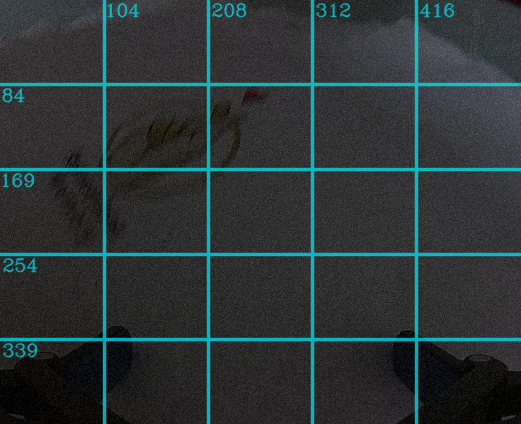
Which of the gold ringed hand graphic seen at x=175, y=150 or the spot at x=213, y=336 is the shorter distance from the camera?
The spot at x=213, y=336.
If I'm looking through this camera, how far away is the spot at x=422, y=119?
9.1 inches.
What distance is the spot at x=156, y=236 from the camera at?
7.1 inches.
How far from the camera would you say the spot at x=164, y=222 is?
7.3 inches.
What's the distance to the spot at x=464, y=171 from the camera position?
7.9 inches.
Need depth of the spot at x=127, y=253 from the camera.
6.9 inches.
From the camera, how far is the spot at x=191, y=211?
7.4 inches.
